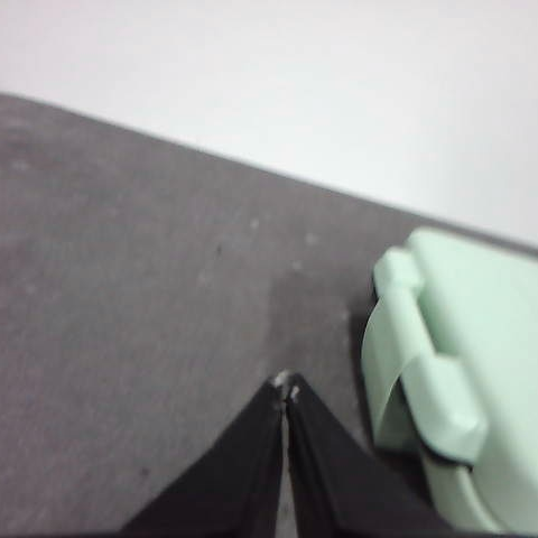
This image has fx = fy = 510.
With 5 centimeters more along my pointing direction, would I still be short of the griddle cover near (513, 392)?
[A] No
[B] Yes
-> B
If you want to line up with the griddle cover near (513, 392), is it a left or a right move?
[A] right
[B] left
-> A
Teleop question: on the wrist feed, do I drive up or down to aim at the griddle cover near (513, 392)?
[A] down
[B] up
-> A
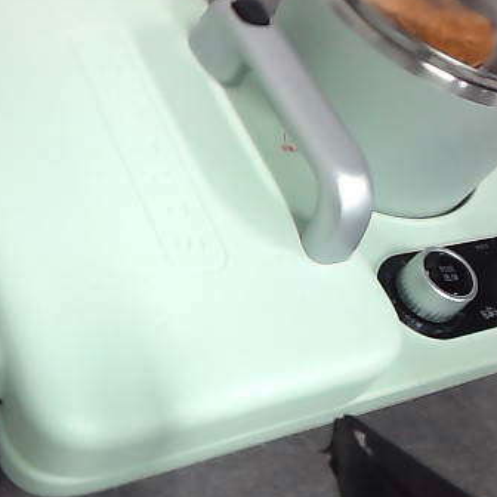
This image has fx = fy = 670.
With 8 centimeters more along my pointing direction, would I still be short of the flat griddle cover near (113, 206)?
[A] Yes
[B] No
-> A
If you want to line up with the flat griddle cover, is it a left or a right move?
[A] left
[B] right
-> A
